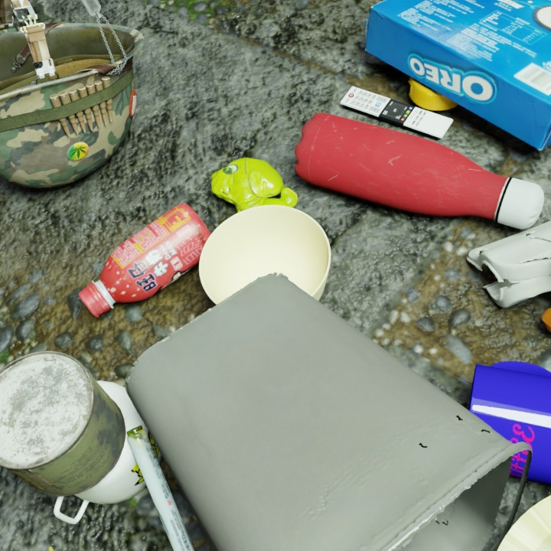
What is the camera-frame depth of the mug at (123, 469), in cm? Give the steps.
Opposite edges: (122, 385), (73, 524)
True size across the line of sight ≈ 12.5 cm
Apparent size = √((122 - 73)² + (524 - 385)²) = 147 px
Focal length ≈ 700 px
Depth = focal length · true size / apparent size = 700 · 12.5 / 147 = 59.5 cm
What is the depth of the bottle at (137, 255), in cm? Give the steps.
Opposite edges: (87, 308), (204, 223)
True size across the line of sight ≈ 14.3 cm
Apparent size = √((204 - 87)² + (308 - 223)²) = 145 px
Depth = focal length · true size / apparent size = 700 · 14.3 / 145 = 69.0 cm
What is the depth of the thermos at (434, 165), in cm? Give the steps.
Opposite edges: (298, 142), (543, 209)
True size across the line of sight ≈ 24.7 cm
Apparent size = √((543 - 298)² + (209 - 142)²) = 254 px
Depth = focal length · true size / apparent size = 700 · 24.7 / 254 = 68.1 cm
